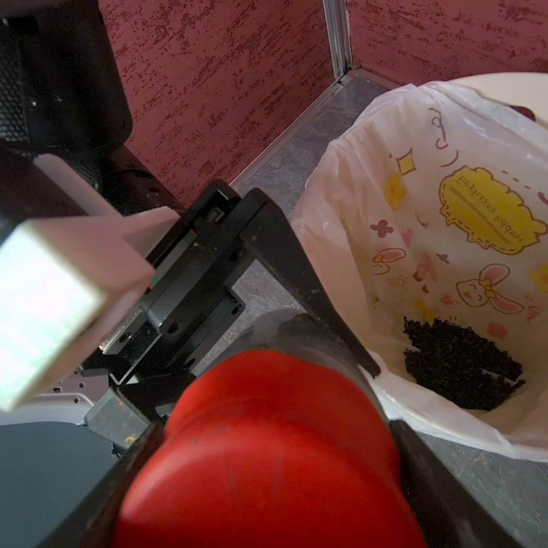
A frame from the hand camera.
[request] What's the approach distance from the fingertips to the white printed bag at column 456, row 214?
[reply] 0.250 meters.
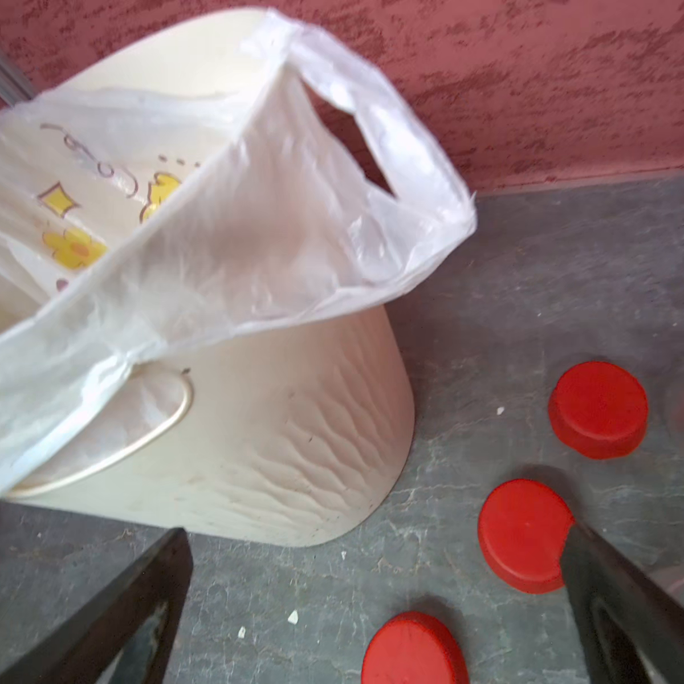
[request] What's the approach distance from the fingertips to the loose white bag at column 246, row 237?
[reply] 0.061 meters.
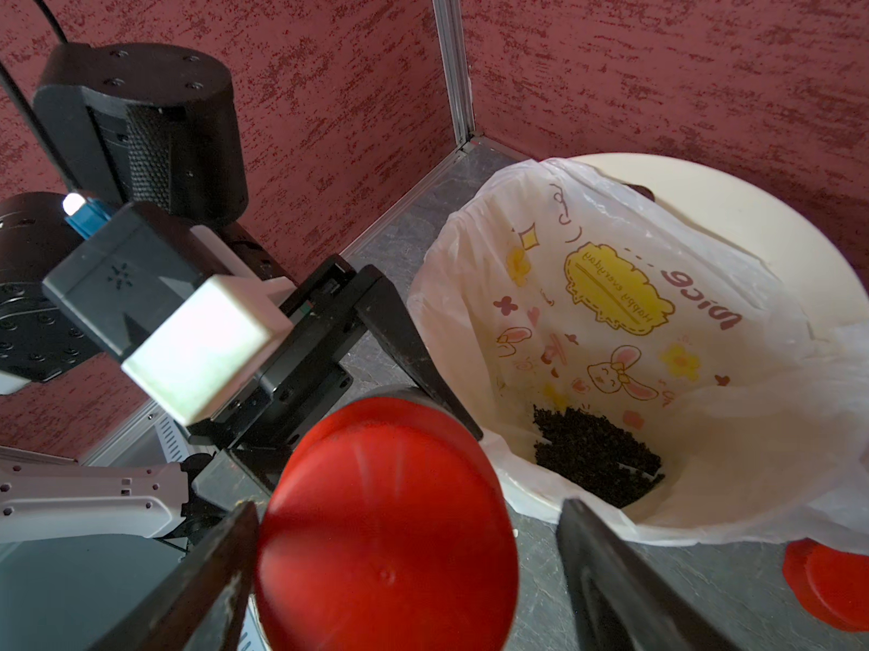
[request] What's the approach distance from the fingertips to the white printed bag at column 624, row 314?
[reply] 0.259 meters.
